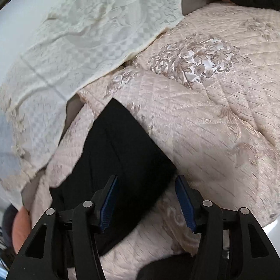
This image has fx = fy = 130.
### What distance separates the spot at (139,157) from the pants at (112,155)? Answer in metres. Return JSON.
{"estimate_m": 0.044}

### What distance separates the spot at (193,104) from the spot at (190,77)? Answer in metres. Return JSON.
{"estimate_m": 0.092}

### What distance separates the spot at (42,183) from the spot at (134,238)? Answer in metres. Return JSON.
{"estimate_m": 0.770}

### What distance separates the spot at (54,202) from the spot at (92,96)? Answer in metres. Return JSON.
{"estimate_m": 0.372}

